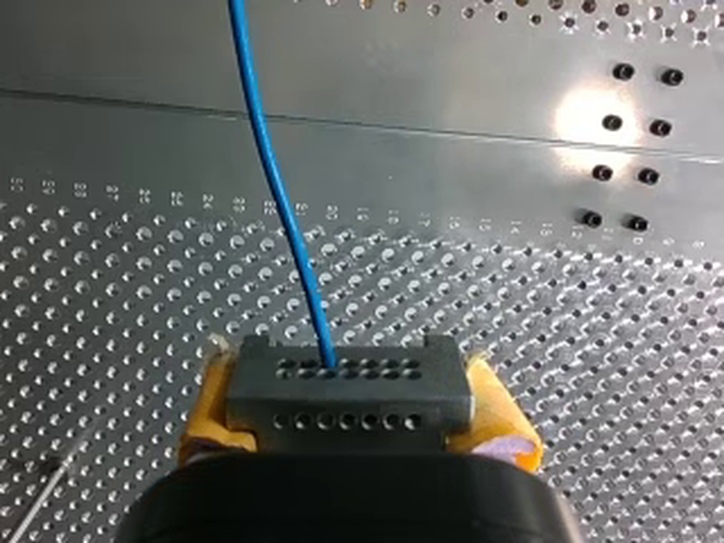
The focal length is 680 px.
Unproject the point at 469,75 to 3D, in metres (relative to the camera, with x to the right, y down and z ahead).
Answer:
(0.065, -0.118, 0.418)

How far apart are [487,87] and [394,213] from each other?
0.095m

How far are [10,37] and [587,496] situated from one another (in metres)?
0.493

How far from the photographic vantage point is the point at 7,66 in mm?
405

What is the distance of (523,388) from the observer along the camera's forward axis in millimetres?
479

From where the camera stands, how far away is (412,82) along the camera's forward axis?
0.417 metres

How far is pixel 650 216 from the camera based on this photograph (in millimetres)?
447

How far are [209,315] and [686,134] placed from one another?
1.065 ft

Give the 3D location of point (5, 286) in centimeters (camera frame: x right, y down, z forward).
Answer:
(-23.5, 1.0, 44.3)

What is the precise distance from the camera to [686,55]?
0.419m

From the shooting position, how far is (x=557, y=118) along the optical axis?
16.81 inches

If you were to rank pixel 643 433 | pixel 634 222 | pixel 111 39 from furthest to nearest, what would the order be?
pixel 643 433 → pixel 634 222 → pixel 111 39

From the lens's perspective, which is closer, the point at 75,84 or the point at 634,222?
the point at 75,84

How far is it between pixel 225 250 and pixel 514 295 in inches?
7.65

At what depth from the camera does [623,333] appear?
1.543 ft

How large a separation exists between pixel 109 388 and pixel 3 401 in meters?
0.075

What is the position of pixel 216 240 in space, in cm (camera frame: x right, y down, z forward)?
(-9.5, -2.0, 44.0)

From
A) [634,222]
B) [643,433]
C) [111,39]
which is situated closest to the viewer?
[111,39]

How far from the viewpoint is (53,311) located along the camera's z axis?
1.479 ft

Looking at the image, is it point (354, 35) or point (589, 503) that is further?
point (589, 503)

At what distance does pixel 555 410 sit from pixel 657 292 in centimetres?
10.5

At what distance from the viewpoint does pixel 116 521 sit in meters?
0.498

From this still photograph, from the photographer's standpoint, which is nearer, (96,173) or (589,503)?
(96,173)
